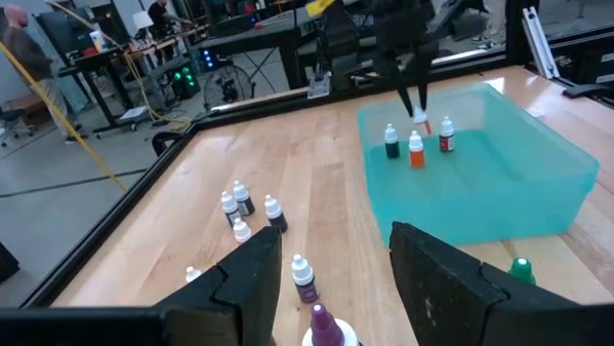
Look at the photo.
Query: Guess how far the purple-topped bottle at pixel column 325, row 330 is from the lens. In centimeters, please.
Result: About 14 cm.
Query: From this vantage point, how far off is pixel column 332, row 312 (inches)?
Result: 11 in, roughly.
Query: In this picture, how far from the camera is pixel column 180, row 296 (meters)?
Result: About 0.06 m from the camera.
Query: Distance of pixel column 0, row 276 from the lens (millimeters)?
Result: 2065 mm, roughly.
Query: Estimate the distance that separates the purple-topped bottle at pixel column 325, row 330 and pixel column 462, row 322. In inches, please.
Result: I'd say 4 in.
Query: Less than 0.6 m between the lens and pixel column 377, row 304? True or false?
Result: true
